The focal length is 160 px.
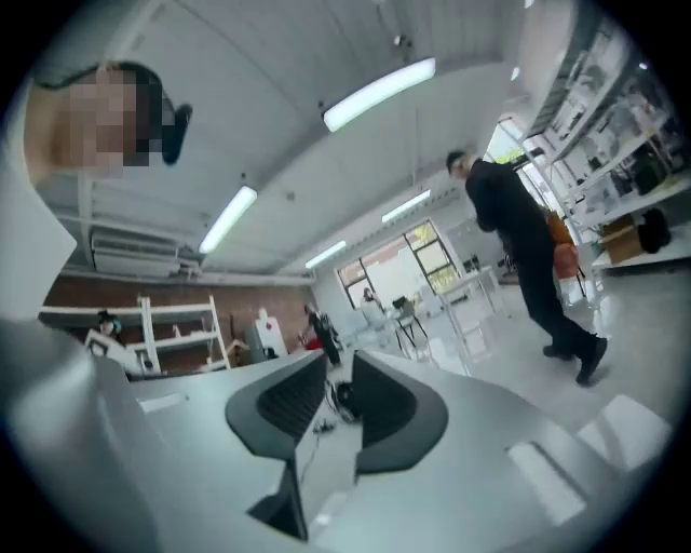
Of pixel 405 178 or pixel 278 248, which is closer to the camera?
pixel 405 178

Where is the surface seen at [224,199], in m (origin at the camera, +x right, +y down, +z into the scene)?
(-1.554, -0.949, 1.737)

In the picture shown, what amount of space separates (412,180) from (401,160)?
0.497m

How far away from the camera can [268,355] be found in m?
2.349

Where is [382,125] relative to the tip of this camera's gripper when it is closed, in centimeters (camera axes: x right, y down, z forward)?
(50.8, -193.8, 154.5)

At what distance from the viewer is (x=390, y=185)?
2982mm

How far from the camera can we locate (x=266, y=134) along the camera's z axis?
1278 mm

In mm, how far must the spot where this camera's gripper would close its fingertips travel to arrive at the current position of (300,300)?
5173

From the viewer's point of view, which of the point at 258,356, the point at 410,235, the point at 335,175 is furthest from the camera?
the point at 410,235

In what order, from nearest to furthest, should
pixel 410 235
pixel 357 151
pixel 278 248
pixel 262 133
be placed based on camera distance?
pixel 262 133
pixel 357 151
pixel 278 248
pixel 410 235

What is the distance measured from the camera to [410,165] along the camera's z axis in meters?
2.594

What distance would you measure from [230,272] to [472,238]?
608.5 centimetres

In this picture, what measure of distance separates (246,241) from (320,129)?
225.3 centimetres

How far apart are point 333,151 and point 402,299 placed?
3.895 m

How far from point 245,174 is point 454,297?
5.131m

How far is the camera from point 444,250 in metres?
4.511

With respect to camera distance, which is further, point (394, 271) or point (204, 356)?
point (394, 271)

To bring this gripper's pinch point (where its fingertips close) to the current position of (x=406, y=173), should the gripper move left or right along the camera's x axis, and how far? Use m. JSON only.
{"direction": "right", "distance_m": 1.228}

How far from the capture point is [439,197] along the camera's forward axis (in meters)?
4.330

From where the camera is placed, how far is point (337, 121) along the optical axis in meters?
1.142

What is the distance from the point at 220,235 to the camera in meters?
1.805

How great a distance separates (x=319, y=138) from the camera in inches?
55.54

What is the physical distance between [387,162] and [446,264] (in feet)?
11.702

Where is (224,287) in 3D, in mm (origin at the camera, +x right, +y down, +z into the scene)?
(-2554, 332, 3022)

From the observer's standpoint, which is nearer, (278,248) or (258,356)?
(258,356)

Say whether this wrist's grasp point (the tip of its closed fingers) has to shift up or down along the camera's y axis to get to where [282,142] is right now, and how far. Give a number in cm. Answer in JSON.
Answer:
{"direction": "up", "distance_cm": 147.4}

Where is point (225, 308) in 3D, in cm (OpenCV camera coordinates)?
(-240.9, 73.3, 285.2)
